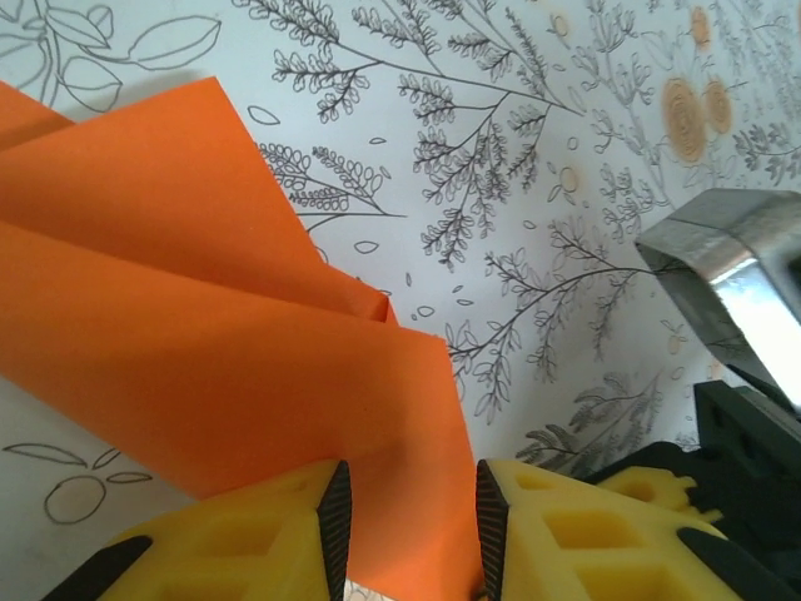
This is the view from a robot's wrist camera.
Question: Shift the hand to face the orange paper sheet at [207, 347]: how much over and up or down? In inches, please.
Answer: Left by 1.5in, up by 1.0in

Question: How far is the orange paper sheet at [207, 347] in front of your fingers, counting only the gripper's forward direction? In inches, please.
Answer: 0.2in

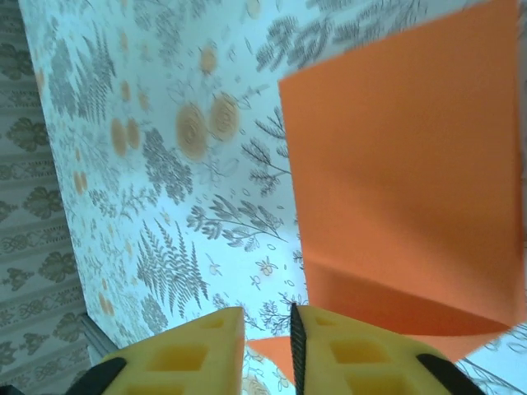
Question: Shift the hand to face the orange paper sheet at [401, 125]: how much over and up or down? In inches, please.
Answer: Right by 1.9in, up by 1.8in

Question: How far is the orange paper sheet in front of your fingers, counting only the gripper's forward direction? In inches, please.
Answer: 1.9in

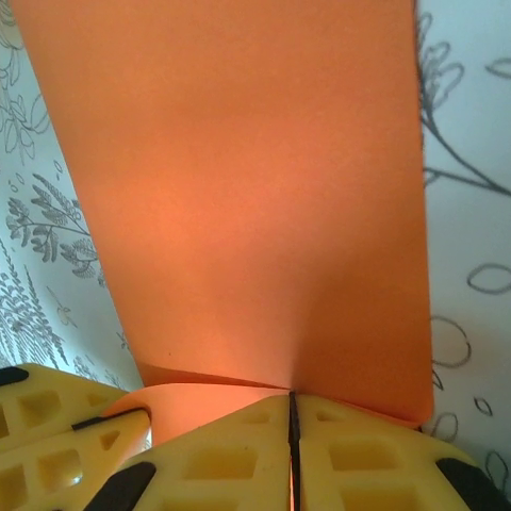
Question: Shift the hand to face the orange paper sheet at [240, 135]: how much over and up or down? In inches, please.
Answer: Left by 0.4in, up by 2.3in

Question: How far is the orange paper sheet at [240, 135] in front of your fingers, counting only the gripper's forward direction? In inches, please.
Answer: 0.3in

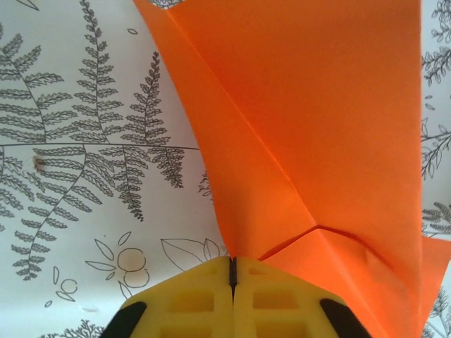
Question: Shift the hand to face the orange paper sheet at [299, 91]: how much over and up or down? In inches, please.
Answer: Right by 1.0in, up by 2.1in

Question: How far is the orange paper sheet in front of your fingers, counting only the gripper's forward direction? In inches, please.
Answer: 1.6in

